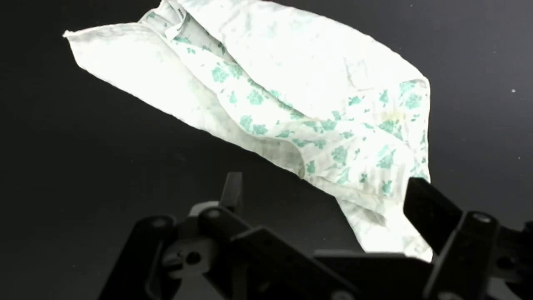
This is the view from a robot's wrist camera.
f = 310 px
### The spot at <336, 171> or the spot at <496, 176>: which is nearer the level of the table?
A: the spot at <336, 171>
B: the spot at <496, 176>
B

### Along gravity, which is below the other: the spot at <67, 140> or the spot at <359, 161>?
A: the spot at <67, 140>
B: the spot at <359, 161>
A

